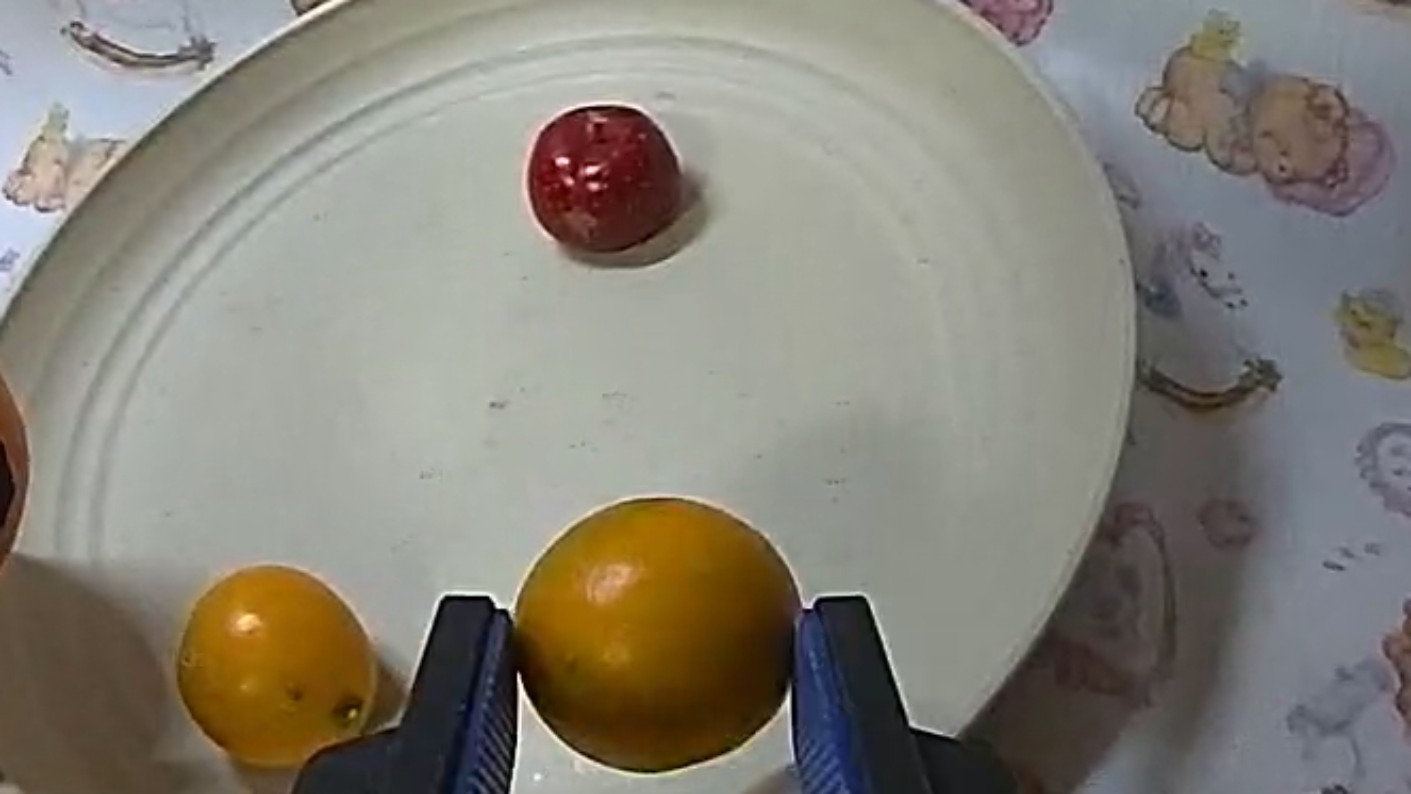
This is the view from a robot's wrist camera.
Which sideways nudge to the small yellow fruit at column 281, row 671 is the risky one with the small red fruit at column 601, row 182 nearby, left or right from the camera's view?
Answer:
right
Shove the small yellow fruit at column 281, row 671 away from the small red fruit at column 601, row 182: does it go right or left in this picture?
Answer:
left
